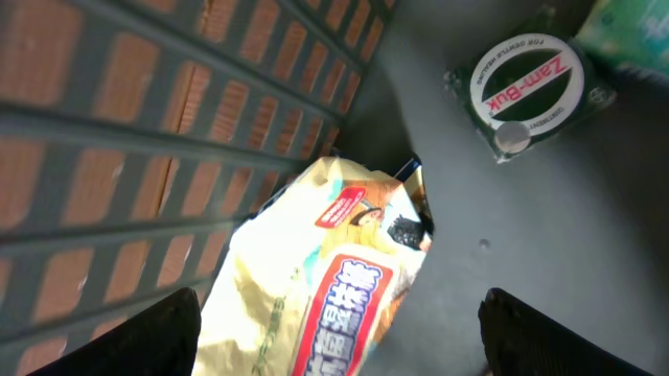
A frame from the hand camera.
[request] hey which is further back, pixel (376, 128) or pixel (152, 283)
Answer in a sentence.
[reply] Between pixel (376, 128) and pixel (152, 283), the more distant from the lens is pixel (376, 128).
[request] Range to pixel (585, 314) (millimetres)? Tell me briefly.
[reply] Pixel (585, 314) sits 199 millimeters from the camera.
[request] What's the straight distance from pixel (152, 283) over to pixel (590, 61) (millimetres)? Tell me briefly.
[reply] Pixel (152, 283) and pixel (590, 61) are 255 millimeters apart.
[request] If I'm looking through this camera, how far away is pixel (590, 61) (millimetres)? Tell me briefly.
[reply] The depth at pixel (590, 61) is 189 millimeters.
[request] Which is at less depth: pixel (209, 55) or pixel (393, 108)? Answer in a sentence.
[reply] Of pixel (209, 55) and pixel (393, 108), the shallower in depth is pixel (209, 55).
